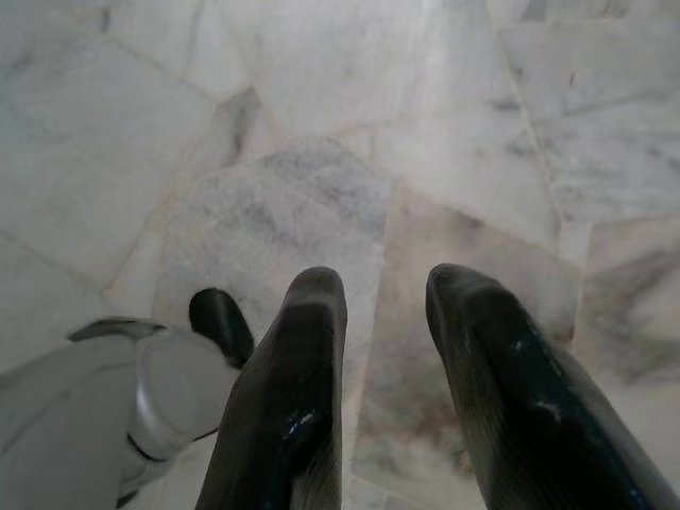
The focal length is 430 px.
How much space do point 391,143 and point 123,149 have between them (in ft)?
1.281

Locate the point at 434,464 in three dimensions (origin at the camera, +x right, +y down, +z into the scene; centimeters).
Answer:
(14.4, 31.9, 64.2)

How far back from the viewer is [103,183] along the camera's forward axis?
615 mm

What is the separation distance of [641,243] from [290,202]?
550 millimetres

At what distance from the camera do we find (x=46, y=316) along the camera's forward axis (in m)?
0.610

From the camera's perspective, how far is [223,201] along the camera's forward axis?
2.056 ft

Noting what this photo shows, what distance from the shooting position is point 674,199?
67.4cm

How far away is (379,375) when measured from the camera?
638mm

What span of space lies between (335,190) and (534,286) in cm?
33.9

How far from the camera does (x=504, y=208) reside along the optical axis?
655 mm

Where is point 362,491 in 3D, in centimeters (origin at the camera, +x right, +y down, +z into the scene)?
(3.7, 35.3, 63.3)

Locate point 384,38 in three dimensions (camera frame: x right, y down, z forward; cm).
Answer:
(7.0, -32.3, 64.5)

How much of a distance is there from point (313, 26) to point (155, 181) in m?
0.328

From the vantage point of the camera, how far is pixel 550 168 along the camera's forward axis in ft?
2.171

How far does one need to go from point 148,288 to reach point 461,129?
1.714 feet

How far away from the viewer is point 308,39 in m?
0.637

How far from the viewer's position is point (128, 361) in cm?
25.4

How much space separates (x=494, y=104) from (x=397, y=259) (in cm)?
28.3
